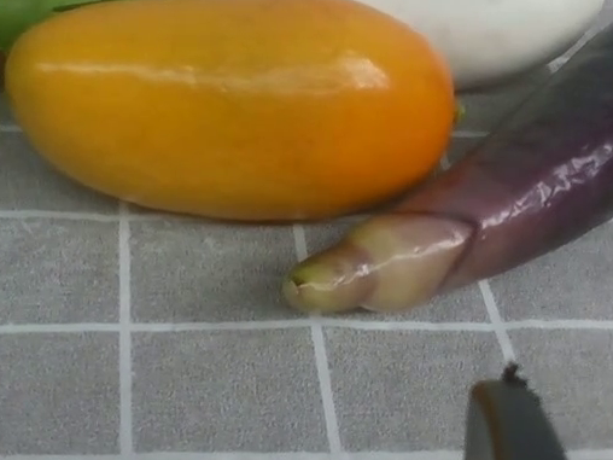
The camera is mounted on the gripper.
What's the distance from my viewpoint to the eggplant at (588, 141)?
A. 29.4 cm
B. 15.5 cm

A.

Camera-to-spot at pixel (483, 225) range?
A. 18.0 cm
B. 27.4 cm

B.

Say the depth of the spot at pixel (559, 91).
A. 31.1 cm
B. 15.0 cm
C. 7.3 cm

A.

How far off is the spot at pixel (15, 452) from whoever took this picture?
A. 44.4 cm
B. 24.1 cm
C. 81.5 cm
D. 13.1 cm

B.

